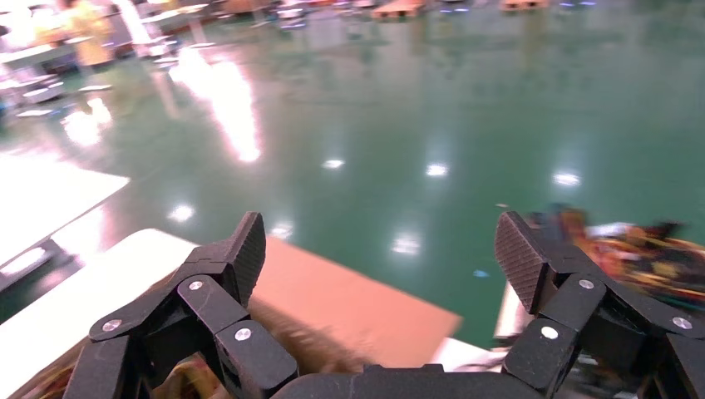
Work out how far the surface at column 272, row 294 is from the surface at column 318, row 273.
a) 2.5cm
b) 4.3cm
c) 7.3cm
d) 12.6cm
c
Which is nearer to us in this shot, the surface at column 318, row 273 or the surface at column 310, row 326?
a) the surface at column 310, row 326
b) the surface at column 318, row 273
a
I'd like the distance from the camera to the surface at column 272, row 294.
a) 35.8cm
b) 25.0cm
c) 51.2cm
c
